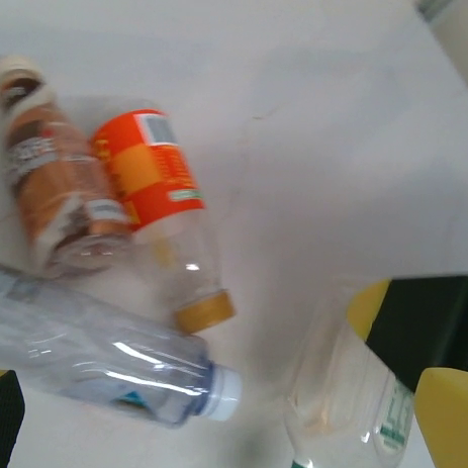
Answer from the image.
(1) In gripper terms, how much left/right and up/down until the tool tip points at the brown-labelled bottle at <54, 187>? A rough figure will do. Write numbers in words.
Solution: nine centimetres to the left / zero centimetres up
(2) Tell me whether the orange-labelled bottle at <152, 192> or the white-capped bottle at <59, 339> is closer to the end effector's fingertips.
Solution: the white-capped bottle
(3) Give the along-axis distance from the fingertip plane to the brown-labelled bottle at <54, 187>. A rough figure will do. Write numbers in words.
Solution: fourteen centimetres
